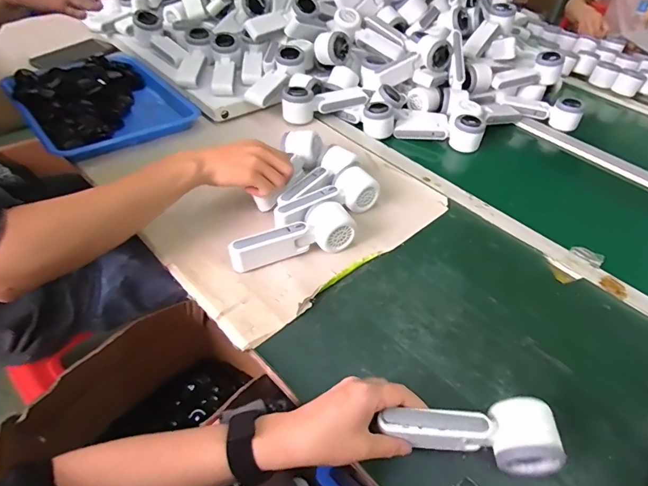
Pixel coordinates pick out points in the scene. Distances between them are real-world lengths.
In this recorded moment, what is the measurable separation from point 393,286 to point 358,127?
40.6cm

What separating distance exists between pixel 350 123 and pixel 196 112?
0.292m

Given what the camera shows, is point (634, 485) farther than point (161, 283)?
No

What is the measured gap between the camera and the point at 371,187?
61.2 centimetres

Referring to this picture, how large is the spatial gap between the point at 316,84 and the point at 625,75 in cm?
80.5

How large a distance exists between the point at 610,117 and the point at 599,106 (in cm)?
4.4

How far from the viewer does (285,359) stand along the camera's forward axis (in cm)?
45.1

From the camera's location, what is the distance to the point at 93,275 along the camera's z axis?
2.291 feet

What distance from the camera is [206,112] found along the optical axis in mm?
800

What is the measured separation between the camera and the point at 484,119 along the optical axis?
820 mm

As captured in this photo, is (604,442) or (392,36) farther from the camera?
(392,36)

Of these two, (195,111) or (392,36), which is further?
(392,36)

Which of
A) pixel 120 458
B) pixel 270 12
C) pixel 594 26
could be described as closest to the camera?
pixel 120 458

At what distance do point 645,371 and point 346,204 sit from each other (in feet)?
1.404

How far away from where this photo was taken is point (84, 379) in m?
0.766

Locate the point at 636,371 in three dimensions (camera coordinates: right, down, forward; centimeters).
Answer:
(35.6, 14.7, 43.8)

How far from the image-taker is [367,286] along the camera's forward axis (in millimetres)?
527

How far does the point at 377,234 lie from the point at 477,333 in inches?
7.71

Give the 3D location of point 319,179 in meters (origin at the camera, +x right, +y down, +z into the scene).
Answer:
(-0.006, -0.095, 0.623)

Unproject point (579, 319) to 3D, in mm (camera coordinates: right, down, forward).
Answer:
(326, 98, 499)

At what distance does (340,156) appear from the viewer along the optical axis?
0.645 metres

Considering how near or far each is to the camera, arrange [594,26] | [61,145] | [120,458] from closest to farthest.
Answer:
[120,458]
[61,145]
[594,26]

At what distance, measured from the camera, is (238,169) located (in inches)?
21.25
